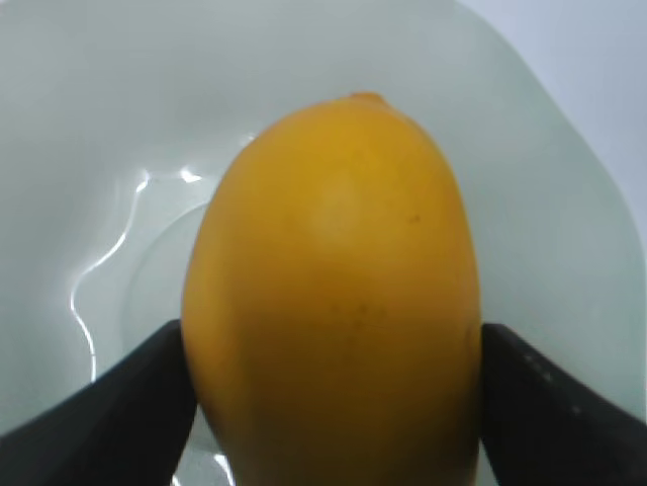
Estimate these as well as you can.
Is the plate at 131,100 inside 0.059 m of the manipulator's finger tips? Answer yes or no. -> No
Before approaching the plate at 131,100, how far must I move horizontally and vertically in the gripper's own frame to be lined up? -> 0.062 m left, 0.053 m up
